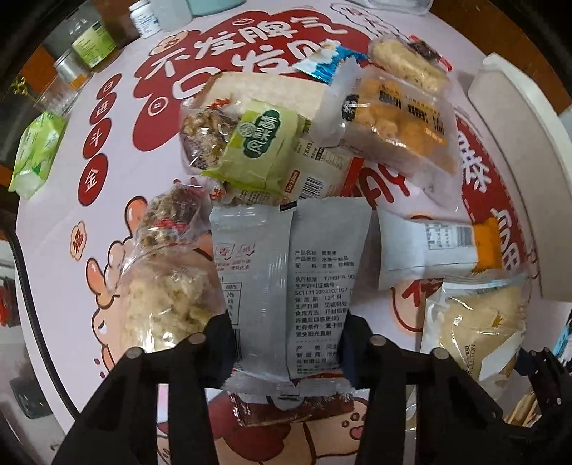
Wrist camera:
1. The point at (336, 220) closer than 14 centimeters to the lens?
yes
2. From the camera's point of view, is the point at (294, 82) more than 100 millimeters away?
yes
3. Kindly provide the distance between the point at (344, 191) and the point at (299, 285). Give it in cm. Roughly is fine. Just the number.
8
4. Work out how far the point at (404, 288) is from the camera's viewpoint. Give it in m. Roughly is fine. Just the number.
0.13
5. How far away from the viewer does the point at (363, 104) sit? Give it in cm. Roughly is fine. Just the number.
11
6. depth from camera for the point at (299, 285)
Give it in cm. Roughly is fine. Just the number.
9
